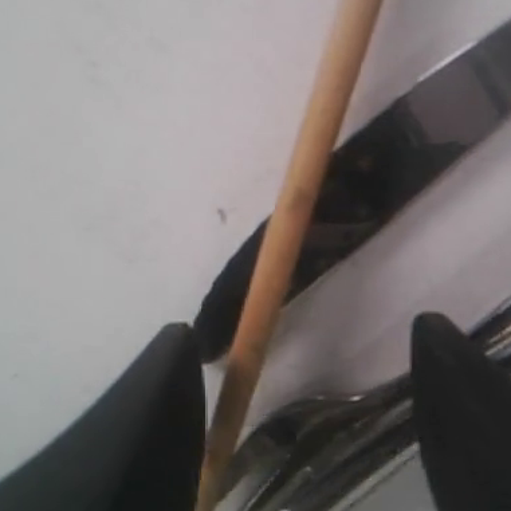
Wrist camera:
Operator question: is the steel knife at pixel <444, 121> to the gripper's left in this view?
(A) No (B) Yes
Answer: A
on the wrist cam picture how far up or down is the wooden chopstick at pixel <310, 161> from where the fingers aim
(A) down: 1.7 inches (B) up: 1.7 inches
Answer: B
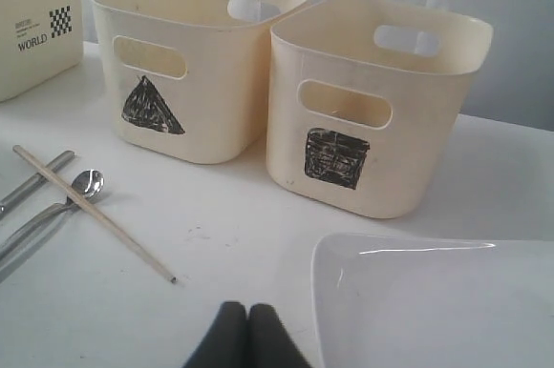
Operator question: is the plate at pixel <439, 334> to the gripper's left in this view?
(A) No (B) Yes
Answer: A
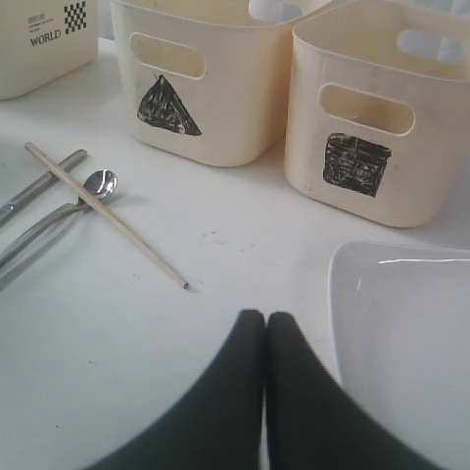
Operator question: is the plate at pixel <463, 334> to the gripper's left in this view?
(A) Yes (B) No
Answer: B
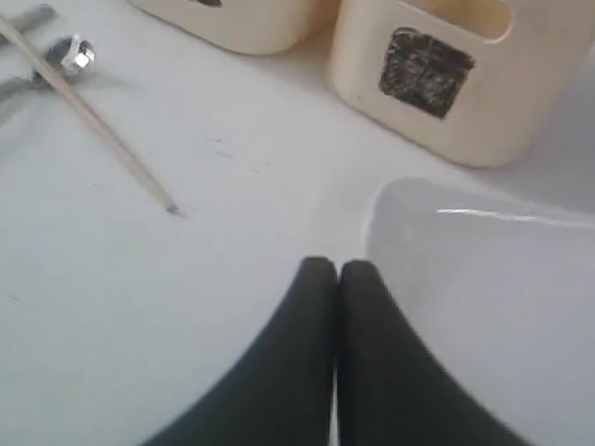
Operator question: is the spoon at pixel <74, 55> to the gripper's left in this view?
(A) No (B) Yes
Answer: B
